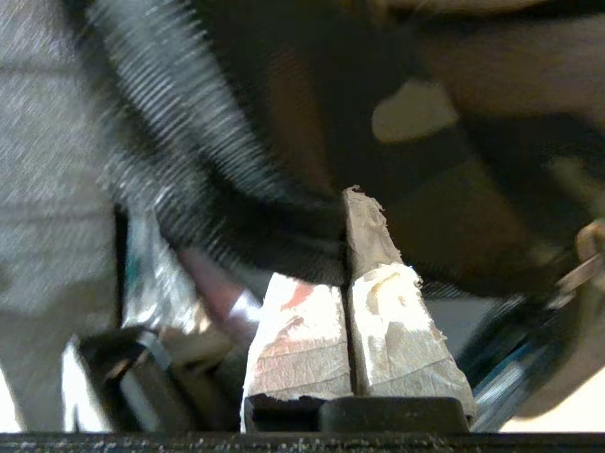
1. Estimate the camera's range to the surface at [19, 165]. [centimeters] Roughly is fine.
Roughly 58 cm from the viewpoint.
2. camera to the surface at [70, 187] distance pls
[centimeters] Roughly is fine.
Around 64 cm.
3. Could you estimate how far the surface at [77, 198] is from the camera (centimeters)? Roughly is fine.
Roughly 66 cm.
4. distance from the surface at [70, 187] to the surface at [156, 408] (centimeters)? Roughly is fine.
Approximately 45 cm.
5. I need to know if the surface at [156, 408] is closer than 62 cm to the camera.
Yes
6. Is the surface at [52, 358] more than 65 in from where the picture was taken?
No
